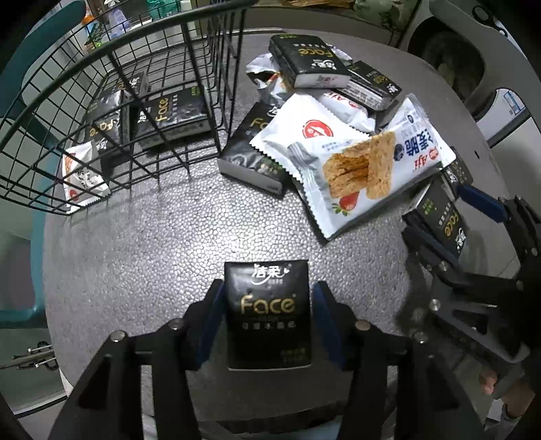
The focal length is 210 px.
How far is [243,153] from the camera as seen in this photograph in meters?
0.144

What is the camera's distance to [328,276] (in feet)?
0.475

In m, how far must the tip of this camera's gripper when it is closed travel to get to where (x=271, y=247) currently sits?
0.029

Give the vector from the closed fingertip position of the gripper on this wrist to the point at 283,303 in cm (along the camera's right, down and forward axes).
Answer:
(0.8, 0.9, -1.2)

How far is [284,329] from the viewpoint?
115 millimetres

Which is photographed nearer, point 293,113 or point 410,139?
point 410,139

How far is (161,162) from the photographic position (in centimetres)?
16.1

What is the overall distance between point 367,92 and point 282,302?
19.4 centimetres

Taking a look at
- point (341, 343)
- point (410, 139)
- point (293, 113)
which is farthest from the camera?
point (293, 113)

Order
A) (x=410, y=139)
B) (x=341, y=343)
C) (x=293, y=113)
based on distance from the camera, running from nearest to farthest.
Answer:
1. (x=341, y=343)
2. (x=410, y=139)
3. (x=293, y=113)

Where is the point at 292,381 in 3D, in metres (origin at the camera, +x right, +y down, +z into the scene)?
(0.017, 0.113, 0.124)

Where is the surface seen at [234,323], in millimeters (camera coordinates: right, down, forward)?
(-21, 56, 115)

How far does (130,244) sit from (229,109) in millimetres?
154

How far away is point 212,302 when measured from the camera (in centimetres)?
9.8

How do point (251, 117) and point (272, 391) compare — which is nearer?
point (272, 391)

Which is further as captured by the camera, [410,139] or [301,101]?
[301,101]

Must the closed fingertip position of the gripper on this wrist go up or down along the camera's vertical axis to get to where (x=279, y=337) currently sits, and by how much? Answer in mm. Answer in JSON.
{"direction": "down", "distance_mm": 31}

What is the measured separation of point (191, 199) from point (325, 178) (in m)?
0.103

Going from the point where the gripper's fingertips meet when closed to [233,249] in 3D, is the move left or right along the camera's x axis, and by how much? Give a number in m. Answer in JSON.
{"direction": "left", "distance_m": 0.026}

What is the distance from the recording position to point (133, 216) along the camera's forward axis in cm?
15.1

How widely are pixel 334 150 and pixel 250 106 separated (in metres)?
0.109

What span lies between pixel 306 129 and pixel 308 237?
8.0 cm

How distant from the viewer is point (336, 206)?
0.136m

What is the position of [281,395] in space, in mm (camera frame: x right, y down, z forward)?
(9, 124, 120)

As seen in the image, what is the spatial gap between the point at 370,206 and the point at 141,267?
0.179 m

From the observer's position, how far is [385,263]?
0.148 metres

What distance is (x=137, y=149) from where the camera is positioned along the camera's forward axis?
0.165 meters
